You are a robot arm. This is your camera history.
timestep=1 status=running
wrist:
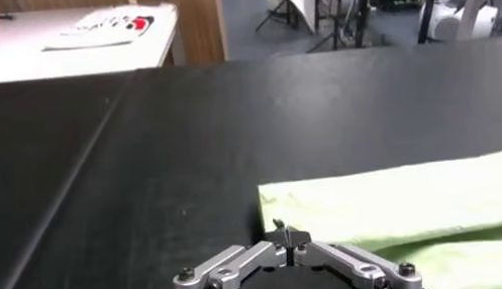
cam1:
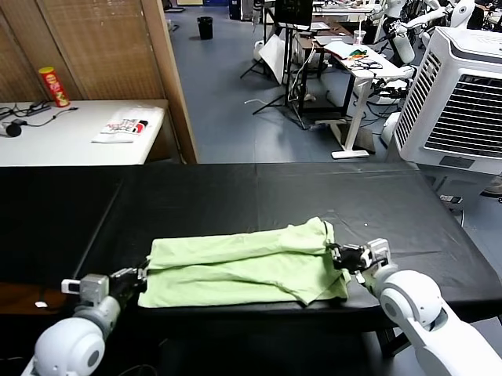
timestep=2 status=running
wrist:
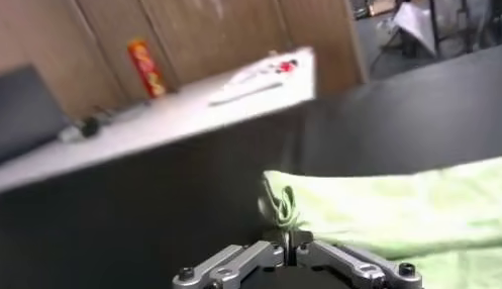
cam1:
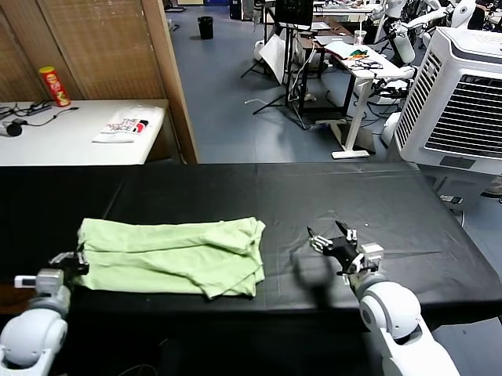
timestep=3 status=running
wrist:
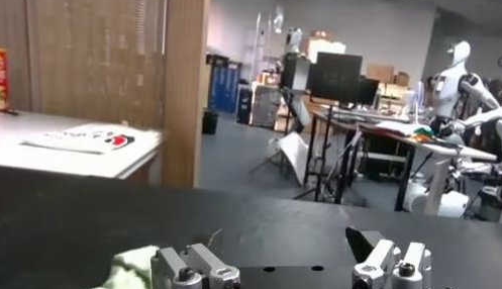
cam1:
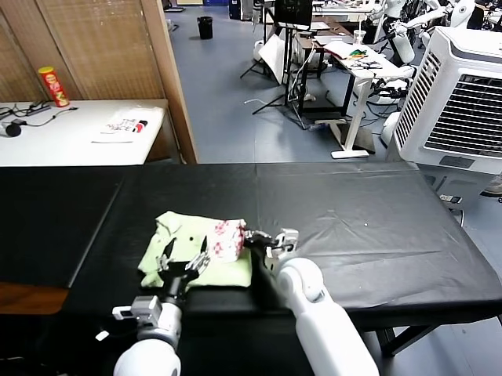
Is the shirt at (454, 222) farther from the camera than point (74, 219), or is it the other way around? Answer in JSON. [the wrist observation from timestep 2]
{"estimate": "point (74, 219)"}

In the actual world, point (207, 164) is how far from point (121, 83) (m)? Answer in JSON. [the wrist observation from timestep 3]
{"estimate_m": 2.298}

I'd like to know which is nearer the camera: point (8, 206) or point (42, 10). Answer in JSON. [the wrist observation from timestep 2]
{"estimate": "point (8, 206)"}

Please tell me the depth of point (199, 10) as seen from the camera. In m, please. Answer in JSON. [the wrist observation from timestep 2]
{"estimate_m": 1.298}

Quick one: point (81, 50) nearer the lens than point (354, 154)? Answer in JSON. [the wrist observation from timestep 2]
{"estimate": false}

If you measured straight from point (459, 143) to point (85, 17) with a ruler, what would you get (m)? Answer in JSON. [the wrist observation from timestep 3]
{"estimate_m": 2.594}

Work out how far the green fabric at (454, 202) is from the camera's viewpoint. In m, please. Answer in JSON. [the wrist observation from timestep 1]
{"estimate_m": 0.273}

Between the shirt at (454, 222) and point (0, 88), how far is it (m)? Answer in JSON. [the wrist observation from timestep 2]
{"estimate_m": 1.289}

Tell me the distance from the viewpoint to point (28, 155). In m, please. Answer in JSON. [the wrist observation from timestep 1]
{"estimate_m": 0.426}

